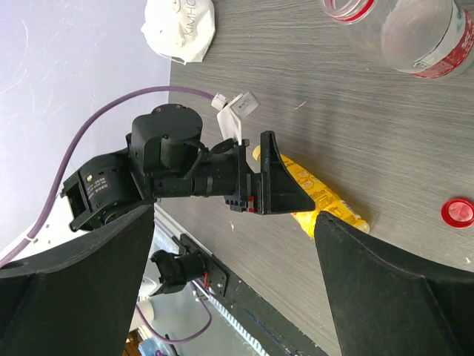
Prompt: With 12 o'clock as straight ahead, which is closer to the direction of the yellow bottle at pixel (x=326, y=199) for a viewer at the camera looking where it looks: 3 o'clock or 9 o'clock?
Response: 3 o'clock.

Prompt: Suppose the picture is shown in a mirror. Does the yellow bottle at pixel (x=326, y=199) then appear on the right?
Response: No.

Prompt: A robot ignoring depth compares the image sizes of the yellow bottle at pixel (x=326, y=199) and the red label at pixel (x=460, y=53). Would it overestimate or underestimate the true size of the red label at pixel (x=460, y=53) relative to the yellow bottle at pixel (x=326, y=199)?
Response: Overestimate.

Prompt: Which of the yellow bottle at pixel (x=326, y=199) or the red label at pixel (x=460, y=53) sits with a smaller gap to the image's lower border?
Response: The yellow bottle.

